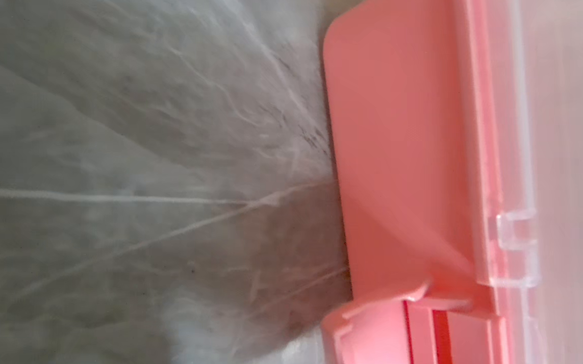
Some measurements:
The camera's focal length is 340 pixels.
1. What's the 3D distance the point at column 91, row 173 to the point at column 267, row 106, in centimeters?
About 6.1cm apart.
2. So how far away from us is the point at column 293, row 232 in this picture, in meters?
About 0.139m.
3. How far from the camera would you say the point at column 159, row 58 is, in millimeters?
113mm, roughly.
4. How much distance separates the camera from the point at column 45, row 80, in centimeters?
Close to 9.6cm.
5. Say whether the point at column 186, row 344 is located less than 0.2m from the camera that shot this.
yep
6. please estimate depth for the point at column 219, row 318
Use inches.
Looks like 4.7in.
